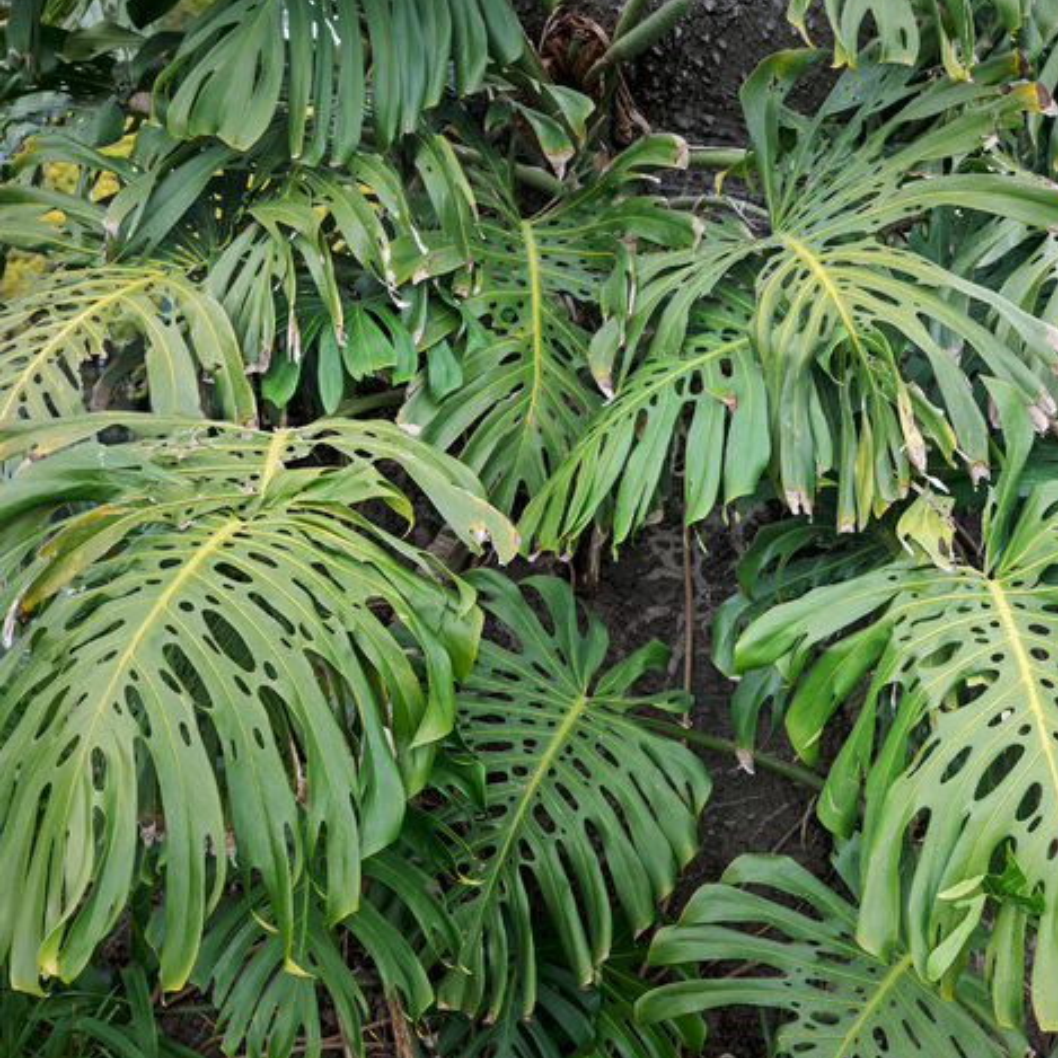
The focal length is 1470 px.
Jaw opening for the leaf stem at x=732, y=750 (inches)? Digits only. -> 0.6
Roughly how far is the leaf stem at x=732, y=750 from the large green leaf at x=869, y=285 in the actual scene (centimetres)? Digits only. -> 65.7
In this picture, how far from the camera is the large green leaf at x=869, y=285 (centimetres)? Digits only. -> 184.2
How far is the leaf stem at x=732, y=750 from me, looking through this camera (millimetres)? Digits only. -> 2051
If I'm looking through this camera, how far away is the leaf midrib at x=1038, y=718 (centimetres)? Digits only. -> 160.9
